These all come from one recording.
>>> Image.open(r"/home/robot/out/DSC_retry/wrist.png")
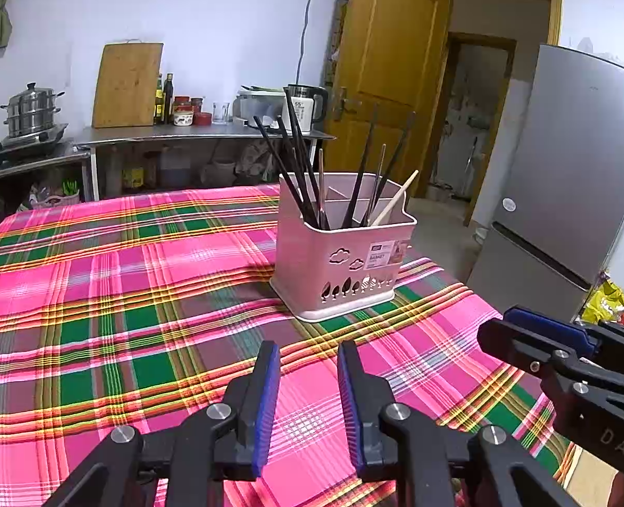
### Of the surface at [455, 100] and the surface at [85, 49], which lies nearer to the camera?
I'd say the surface at [85, 49].

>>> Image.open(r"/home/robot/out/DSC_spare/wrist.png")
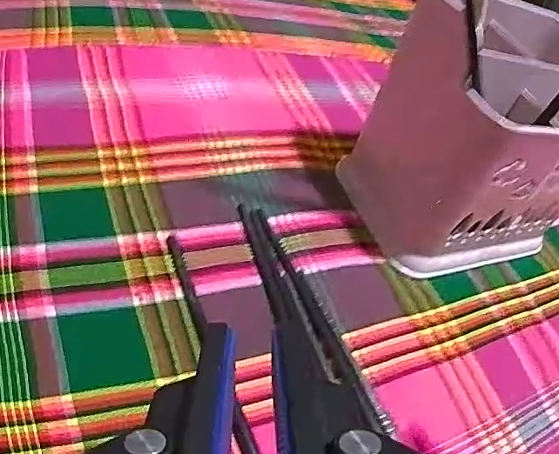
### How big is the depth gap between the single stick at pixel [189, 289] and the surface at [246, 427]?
Approximately 4 cm.

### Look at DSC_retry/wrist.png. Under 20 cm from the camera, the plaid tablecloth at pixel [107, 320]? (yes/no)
No.

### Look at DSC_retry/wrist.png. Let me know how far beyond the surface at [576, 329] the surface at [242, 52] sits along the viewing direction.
The gap is 135 cm.

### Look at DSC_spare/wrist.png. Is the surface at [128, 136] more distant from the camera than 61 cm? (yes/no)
No.

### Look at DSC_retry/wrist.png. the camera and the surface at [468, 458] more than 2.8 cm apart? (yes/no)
Yes.

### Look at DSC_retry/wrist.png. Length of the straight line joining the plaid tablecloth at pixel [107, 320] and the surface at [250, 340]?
Close to 16 cm.

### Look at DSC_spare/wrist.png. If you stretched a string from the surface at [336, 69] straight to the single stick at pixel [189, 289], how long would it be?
Around 26 cm.

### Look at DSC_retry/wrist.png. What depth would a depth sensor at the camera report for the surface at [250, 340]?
The surface at [250, 340] sits about 31 cm away.

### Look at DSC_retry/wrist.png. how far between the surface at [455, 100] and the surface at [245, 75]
Roughly 276 cm.

